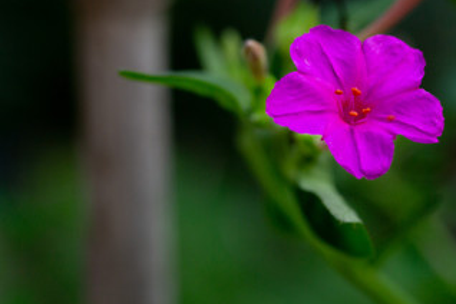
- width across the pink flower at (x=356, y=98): 2.3 centimeters.
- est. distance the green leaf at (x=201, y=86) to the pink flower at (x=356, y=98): 2.3 centimeters.
